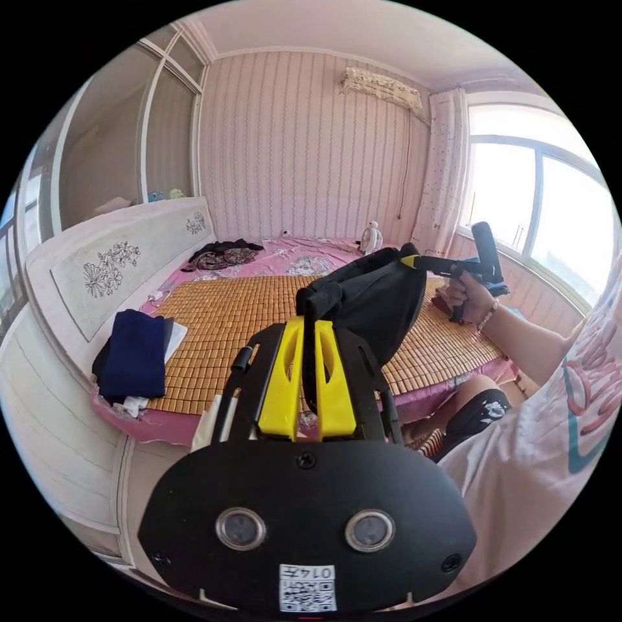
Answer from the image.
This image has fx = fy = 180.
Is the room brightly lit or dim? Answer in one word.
Bright
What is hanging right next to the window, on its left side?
A light-coloured curtain
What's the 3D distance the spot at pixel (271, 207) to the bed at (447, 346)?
~2.17m
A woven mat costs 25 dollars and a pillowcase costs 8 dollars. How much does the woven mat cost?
25 dollars
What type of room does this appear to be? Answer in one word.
Bedroom
